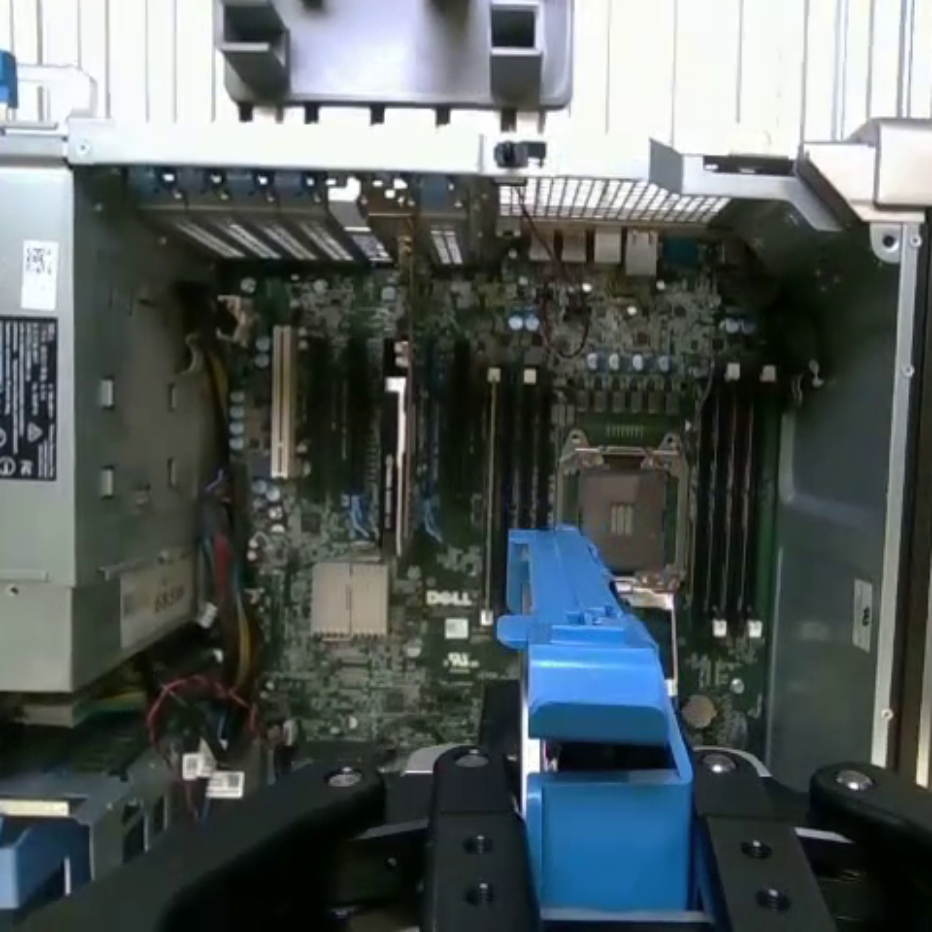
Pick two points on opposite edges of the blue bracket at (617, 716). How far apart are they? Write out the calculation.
True span ≈ 2.1 cm
Edge pixels: (529, 730), (671, 709)
Span in pixels = sqrt((671 - 529)^2 + (730 - 709)^2) = 144 px
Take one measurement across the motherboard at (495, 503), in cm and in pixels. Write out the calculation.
True span ≈ 31.2 cm
Edge pixels: (243, 503), (771, 503)
Span in pixels = 771 - 243 = 528 px
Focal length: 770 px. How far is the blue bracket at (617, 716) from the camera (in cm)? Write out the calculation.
Depth = focal length * true span / span in pixels = 770 * 2.1 / 144 = 11.2 cm
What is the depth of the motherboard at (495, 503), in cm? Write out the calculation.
Depth = focal length * true span / span in pixels = 770 * 31.2 / 528 = 45.5 cm
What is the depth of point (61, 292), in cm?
30.0
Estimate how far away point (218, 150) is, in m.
0.29
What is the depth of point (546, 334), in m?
0.45
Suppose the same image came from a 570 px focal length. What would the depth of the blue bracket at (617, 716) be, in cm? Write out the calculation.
Depth = focal length * true span / span in pixels = 570 * 2.1 / 144 = 8.3 cm
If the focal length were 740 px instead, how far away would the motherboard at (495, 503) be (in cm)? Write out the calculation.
Depth = focal length * true span / span in pixels = 740 * 31.2 / 528 = 43.7 cm
